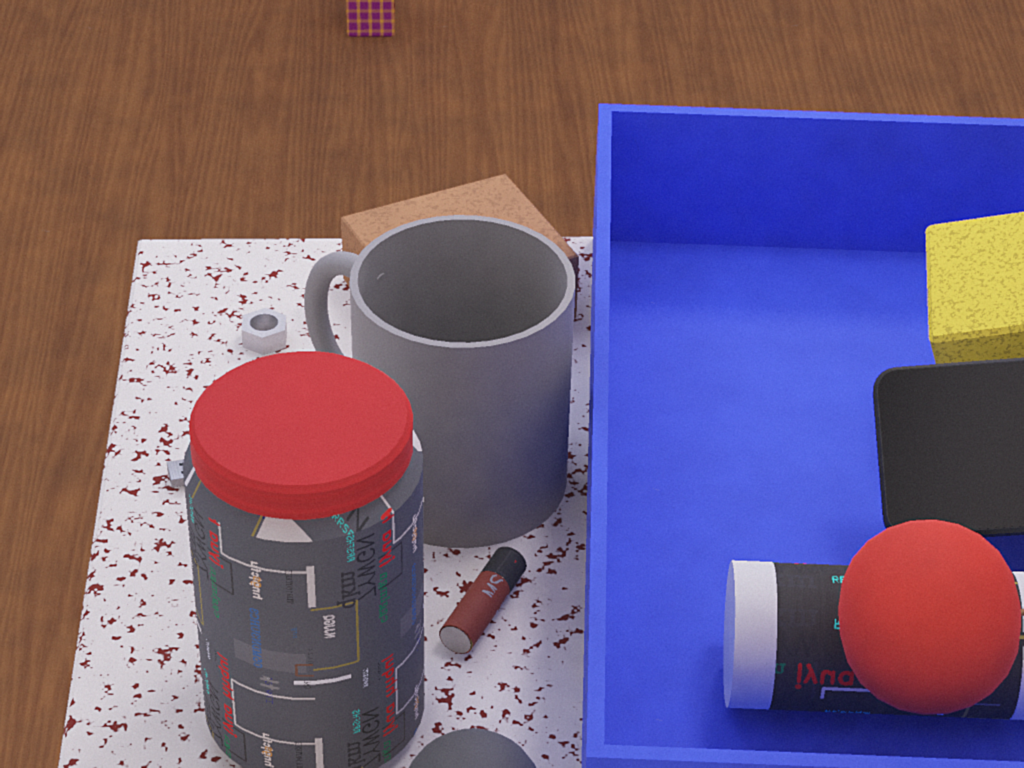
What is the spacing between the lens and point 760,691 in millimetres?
848

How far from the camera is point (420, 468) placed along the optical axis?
795mm

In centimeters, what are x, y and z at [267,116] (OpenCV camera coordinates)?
(-24.4, -26.7, 234.1)

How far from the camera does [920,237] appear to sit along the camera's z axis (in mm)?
1104

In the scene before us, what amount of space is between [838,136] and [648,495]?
210mm

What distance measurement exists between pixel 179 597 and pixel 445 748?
6.66 inches

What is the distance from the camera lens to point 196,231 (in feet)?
7.161

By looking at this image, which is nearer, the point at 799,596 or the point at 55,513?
the point at 799,596

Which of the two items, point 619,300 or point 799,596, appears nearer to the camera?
point 799,596

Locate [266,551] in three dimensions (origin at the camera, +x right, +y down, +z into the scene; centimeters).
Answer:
(-8.1, 5.5, 77.0)

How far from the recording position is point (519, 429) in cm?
91.6

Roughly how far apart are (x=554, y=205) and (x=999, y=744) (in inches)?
55.23

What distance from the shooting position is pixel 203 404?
0.789m

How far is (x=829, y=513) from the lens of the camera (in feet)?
3.159

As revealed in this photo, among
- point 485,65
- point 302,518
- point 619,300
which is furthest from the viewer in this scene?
point 485,65

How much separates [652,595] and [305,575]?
0.193 m

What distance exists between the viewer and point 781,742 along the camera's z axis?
863 mm
